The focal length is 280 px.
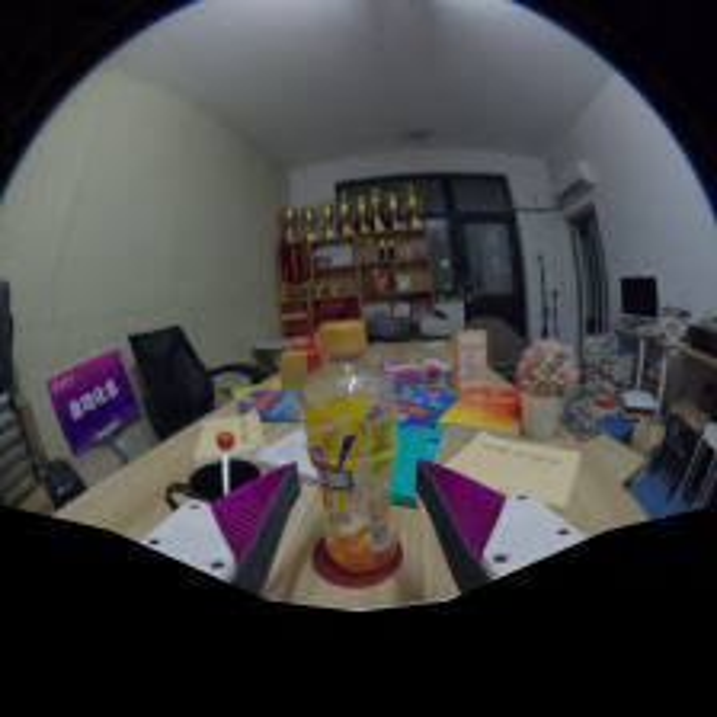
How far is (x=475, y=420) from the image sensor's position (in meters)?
0.476

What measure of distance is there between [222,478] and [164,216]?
2.039 meters

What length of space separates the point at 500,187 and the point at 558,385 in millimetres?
3768

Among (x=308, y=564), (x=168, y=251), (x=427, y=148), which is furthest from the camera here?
(x=427, y=148)

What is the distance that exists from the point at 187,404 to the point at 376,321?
65.90 inches

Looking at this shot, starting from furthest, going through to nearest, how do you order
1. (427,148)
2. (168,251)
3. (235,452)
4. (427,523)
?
(427,148) → (168,251) → (235,452) → (427,523)

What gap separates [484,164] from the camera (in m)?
2.797

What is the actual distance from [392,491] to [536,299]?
12.230 ft

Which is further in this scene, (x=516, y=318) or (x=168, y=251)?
(x=516, y=318)

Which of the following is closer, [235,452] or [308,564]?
[308,564]

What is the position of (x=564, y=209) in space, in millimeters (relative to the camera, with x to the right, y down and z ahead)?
(2814, -2017, 2585)

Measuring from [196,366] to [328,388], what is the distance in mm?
1658

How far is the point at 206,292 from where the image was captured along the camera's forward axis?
79.74 inches

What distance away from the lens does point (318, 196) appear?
10.523 ft

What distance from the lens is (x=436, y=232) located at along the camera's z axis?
3150 mm

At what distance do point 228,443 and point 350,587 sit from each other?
21.5cm

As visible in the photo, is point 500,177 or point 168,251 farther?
point 500,177

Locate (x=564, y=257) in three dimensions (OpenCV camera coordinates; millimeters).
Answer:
(2849, -1378, 2886)

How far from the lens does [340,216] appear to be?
3.021m

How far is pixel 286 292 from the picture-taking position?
3.301 metres

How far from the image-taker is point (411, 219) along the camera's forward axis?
2.916 metres

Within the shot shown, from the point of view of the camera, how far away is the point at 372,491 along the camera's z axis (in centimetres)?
18.4

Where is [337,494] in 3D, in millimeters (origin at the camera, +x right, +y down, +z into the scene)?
(-15, 97, 182)
